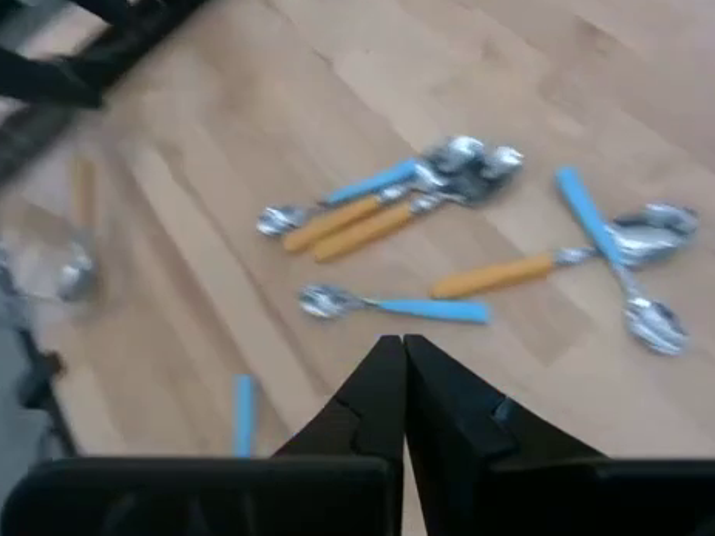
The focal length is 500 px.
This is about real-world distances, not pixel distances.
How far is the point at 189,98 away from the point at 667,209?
1.581 ft

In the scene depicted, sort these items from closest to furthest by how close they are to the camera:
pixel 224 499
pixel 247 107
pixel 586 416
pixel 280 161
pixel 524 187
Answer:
1. pixel 224 499
2. pixel 586 416
3. pixel 524 187
4. pixel 280 161
5. pixel 247 107

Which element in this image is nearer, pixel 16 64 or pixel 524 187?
pixel 16 64

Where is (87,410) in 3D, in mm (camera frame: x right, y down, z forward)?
(-262, 138, 475)

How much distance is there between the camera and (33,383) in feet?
1.62

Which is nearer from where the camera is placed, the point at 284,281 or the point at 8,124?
the point at 284,281

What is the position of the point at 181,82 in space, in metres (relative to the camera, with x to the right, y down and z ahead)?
(-0.202, -0.213, 0.568)

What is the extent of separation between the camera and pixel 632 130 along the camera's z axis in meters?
0.40

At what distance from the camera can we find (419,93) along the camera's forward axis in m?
0.47

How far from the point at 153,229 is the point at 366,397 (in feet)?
1.63

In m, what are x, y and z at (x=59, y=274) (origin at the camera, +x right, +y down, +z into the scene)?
(-0.327, 0.007, 0.538)

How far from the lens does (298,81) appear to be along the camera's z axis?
51.6cm

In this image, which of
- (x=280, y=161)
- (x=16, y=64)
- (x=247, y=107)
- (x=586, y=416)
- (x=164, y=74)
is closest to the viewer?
(x=16, y=64)

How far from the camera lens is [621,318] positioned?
358mm

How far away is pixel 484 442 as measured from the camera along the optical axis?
0.202ft

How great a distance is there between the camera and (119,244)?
0.53 metres

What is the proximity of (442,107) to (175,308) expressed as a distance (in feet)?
1.03

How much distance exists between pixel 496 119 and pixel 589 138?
3.03 inches

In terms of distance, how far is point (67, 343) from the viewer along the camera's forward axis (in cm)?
50.8

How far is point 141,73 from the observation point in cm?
59.5

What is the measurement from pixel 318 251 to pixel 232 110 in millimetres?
203

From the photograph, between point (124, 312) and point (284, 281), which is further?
point (124, 312)

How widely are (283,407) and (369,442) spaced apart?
14.69 inches
